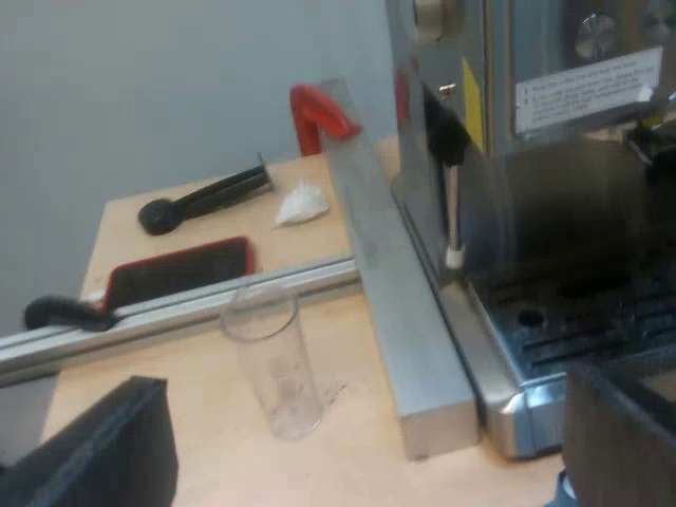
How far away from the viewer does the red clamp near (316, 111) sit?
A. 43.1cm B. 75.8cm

B. 75.8cm

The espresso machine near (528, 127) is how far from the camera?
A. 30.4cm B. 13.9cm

A. 30.4cm

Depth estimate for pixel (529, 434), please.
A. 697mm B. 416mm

B. 416mm

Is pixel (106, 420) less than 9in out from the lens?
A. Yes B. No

A. Yes

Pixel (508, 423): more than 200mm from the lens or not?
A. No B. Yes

B. Yes

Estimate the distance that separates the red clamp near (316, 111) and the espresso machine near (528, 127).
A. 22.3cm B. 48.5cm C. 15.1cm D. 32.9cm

B. 48.5cm

